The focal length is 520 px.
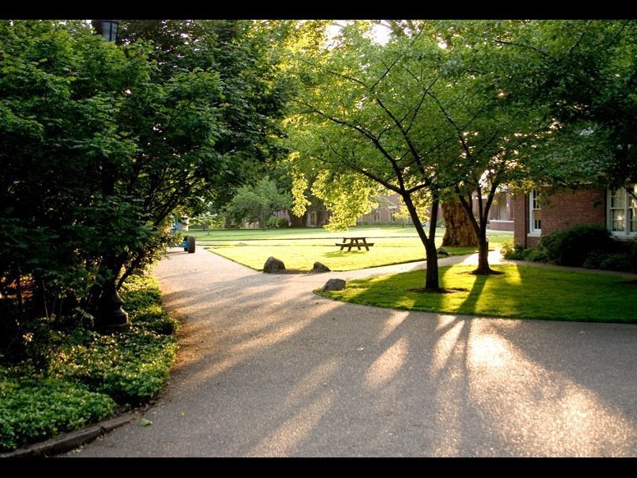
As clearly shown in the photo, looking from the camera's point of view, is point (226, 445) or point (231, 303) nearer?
point (226, 445)

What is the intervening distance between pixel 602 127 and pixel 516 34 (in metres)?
1.89

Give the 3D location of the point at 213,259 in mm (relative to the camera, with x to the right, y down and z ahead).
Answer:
(-4920, 939, 24242)

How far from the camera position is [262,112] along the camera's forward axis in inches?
382

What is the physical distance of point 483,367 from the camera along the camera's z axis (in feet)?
21.4

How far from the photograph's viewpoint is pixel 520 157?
12711mm

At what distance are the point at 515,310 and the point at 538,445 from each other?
6445 mm

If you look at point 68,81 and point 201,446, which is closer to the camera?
point 201,446

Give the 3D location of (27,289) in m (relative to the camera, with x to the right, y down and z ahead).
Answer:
(-4.17, 0.72, 7.45)

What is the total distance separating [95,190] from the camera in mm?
6472

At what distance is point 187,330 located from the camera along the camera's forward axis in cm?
922

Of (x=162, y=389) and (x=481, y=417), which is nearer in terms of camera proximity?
(x=481, y=417)

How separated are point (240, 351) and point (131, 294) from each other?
18.1 feet

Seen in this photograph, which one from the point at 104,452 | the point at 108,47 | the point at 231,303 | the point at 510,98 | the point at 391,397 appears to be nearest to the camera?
the point at 104,452

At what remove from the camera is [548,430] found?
14.7 ft

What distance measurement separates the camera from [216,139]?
738 centimetres

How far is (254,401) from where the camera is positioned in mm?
5444

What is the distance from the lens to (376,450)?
4145 mm

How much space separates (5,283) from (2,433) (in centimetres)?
273

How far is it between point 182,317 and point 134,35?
5.78 metres

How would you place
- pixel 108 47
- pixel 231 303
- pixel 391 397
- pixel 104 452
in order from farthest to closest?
pixel 231 303
pixel 108 47
pixel 391 397
pixel 104 452

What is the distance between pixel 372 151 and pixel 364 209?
21.1 ft

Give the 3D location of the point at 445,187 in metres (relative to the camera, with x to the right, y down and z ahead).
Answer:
(2.75, -1.11, 11.29)
